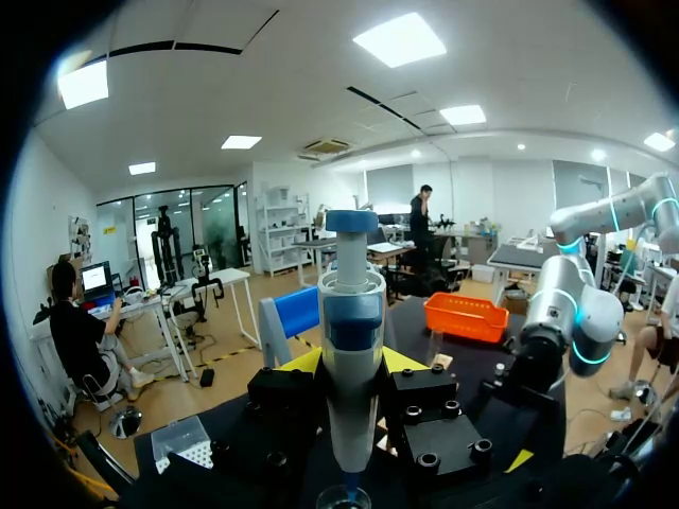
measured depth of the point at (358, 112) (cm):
265.5
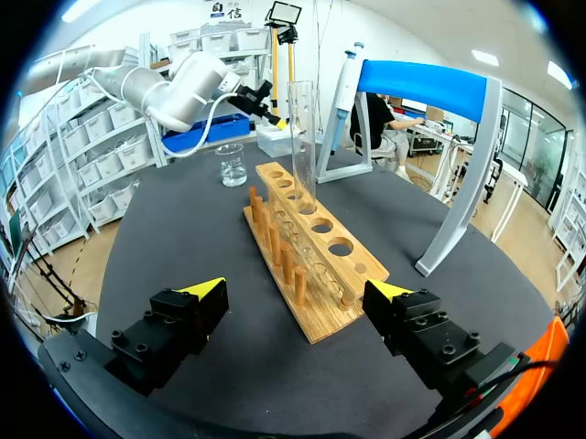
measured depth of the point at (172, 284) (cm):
21.2
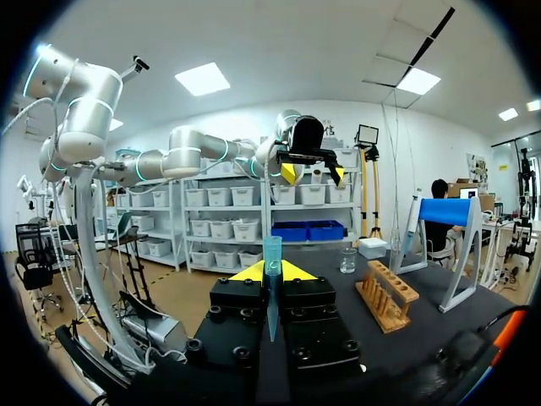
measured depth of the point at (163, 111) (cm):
251.1
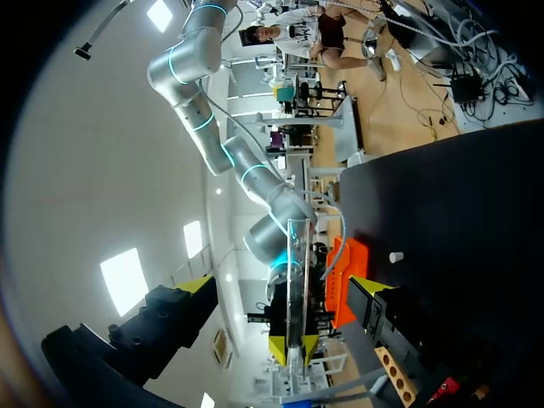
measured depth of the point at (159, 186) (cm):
209.1
